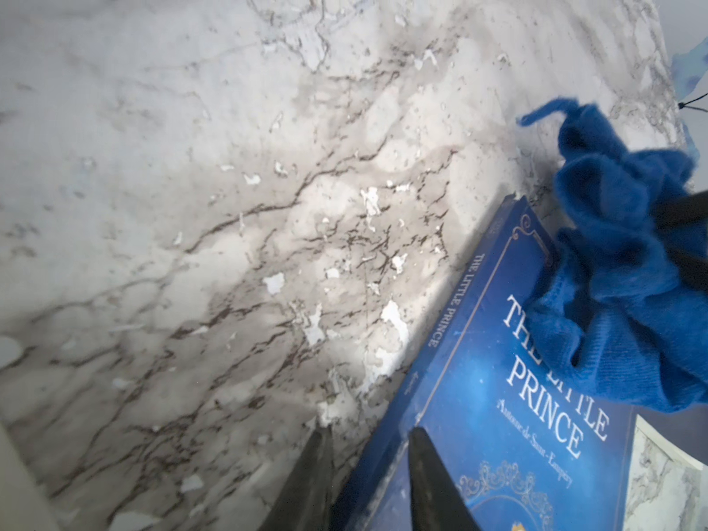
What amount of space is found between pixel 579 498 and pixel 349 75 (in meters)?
0.207

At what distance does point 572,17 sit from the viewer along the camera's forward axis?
0.232 meters

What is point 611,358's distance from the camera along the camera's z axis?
4.91 inches

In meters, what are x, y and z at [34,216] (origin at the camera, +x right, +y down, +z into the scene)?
(-0.073, -0.011, 0.070)

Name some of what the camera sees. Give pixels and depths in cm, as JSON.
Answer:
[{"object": "crumpled blue cloth", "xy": [623, 275], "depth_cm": 11.9}]

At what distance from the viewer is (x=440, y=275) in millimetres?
127

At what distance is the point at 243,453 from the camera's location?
8.2 cm

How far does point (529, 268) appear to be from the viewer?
0.453ft

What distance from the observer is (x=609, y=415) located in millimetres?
159

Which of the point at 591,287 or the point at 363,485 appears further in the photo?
the point at 591,287

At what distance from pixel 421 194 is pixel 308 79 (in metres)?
0.059

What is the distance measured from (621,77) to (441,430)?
358 millimetres

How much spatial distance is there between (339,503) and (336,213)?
0.283ft

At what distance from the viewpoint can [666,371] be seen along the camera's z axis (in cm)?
12.2

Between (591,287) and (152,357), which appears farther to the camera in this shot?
(591,287)

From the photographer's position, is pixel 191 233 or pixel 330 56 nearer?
pixel 191 233

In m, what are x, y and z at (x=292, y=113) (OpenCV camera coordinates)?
(-0.021, -0.048, 0.103)

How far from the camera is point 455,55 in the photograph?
148 millimetres
